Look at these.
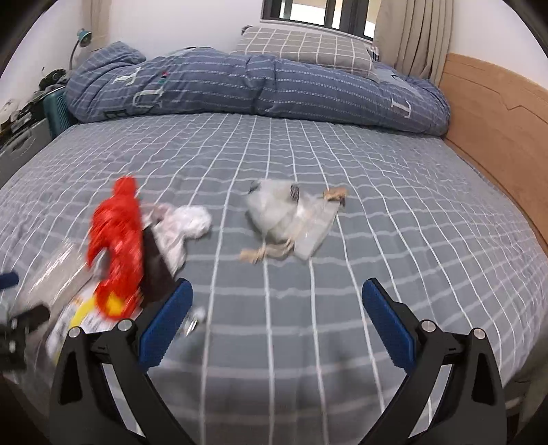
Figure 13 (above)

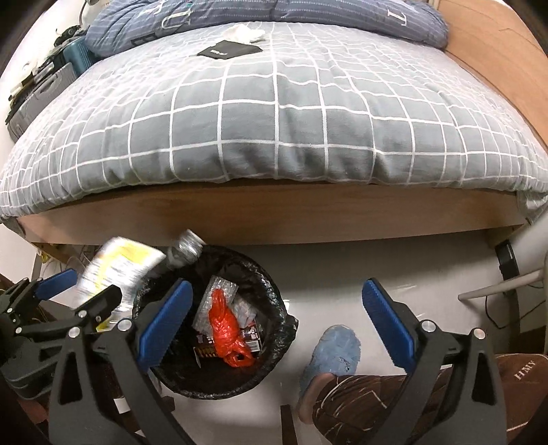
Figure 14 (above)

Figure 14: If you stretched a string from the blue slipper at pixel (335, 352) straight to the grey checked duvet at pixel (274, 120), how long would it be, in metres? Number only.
0.519
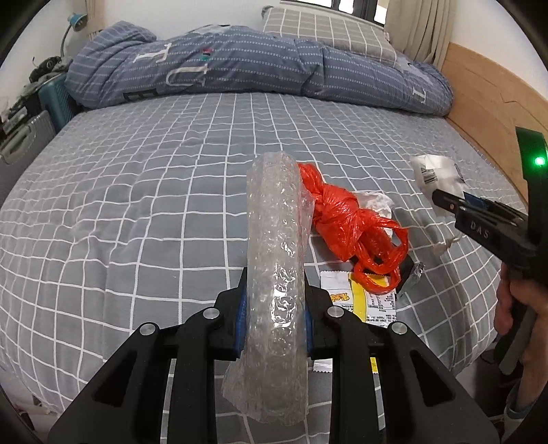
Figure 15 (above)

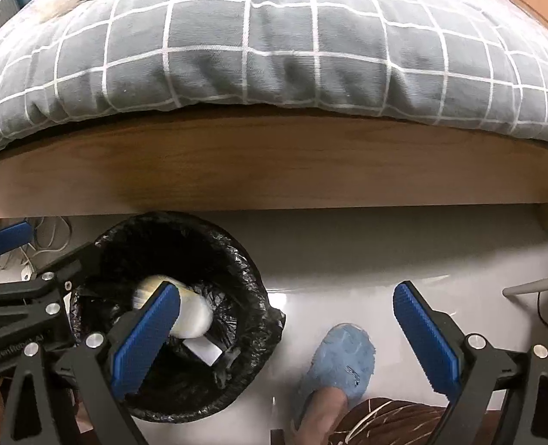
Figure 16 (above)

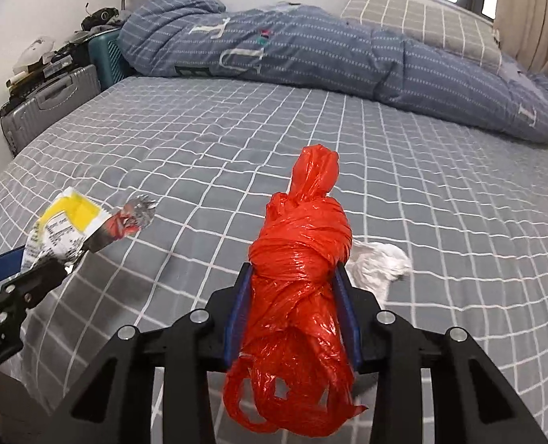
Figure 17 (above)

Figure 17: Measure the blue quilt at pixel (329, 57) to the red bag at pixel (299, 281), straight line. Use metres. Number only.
0.643
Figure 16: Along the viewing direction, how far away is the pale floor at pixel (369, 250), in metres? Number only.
0.585
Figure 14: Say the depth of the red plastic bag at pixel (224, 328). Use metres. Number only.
0.366
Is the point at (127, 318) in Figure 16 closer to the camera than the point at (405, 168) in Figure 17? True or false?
true
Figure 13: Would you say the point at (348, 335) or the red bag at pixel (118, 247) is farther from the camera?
point at (348, 335)
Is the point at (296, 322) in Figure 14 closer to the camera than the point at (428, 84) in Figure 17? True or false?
true
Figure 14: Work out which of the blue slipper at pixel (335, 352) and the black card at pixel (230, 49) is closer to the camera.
black card
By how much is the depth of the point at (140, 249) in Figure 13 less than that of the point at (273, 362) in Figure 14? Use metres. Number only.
0.112
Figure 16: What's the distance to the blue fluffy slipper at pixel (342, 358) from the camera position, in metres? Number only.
0.446
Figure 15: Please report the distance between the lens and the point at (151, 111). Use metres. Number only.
0.500
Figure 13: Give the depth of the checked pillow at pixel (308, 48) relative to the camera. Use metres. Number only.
0.639
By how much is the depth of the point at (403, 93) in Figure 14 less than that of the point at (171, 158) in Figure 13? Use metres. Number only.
0.182
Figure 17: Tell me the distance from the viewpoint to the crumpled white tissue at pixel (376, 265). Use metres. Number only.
0.196
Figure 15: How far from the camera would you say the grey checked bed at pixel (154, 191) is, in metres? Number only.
0.264
